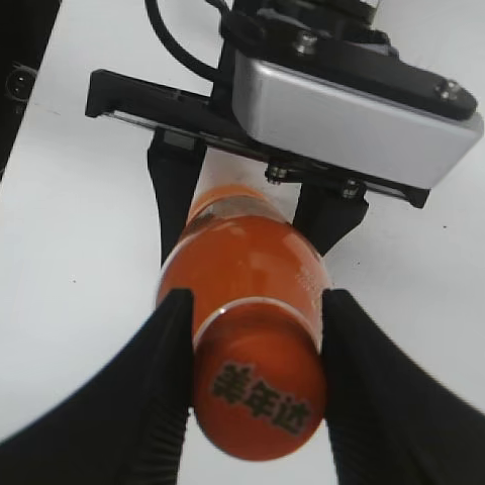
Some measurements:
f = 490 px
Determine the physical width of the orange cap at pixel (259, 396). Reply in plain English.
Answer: Roughly 28mm.
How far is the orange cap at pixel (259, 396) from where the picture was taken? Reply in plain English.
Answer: Estimated at 103mm.
